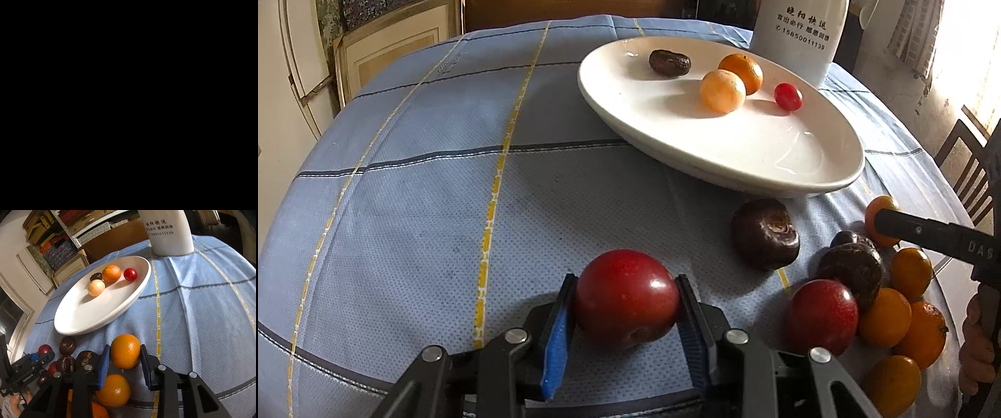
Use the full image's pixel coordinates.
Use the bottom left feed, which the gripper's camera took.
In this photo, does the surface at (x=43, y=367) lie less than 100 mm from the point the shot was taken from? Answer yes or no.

no

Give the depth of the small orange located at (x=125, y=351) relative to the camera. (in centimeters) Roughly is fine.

10 cm

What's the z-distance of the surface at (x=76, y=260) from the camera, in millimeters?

1015 mm

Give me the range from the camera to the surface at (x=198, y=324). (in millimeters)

115 mm

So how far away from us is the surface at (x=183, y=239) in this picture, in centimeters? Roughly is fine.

20 cm

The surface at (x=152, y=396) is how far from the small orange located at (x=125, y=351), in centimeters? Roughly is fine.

6 cm

